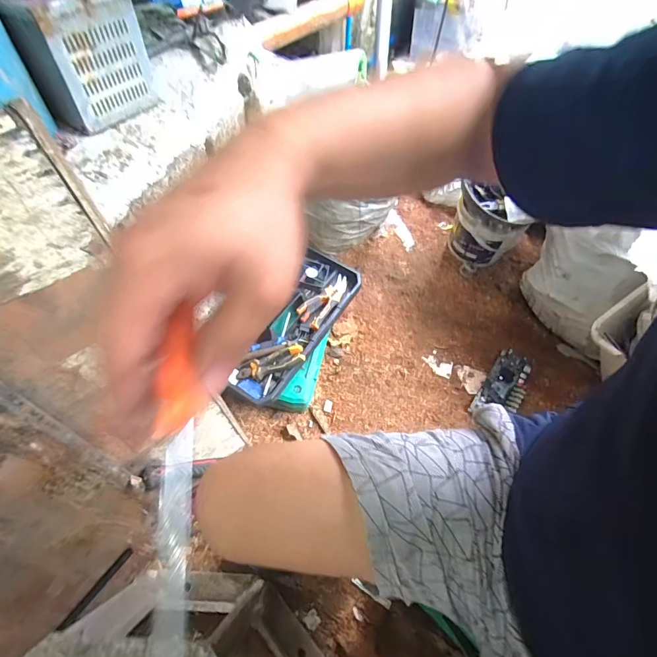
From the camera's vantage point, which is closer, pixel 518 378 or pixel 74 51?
pixel 74 51

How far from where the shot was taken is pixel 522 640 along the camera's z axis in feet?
1.030

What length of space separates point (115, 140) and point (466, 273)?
93.0 centimetres

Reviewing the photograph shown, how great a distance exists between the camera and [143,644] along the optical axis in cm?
39.3

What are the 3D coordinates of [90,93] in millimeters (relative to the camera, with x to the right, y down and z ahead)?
(-353, -347, 566)

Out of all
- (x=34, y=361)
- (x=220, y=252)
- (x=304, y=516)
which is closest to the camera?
(x=220, y=252)

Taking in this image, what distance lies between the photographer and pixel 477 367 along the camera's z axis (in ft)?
3.333

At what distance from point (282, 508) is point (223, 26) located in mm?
989

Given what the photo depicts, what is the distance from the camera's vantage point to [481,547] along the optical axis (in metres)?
0.358

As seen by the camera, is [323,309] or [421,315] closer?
[323,309]

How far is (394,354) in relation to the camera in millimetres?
1010

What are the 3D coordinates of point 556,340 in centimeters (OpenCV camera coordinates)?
(62.2, 3.2, 104.2)

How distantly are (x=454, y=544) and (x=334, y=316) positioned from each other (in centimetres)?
65.1

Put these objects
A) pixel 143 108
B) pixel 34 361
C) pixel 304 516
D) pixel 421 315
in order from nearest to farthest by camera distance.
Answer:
pixel 304 516 → pixel 34 361 → pixel 143 108 → pixel 421 315

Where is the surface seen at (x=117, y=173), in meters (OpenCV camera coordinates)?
(-0.328, -0.240, 0.593)

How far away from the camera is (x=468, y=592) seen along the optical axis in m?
0.366

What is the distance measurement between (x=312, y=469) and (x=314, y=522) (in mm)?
46

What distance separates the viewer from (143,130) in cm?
62.6

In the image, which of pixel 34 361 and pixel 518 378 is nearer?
pixel 34 361

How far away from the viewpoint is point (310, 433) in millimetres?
890

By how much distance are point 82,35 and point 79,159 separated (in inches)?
6.40

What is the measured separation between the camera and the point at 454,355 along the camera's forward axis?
103.2cm

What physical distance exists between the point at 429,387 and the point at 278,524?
0.698 metres
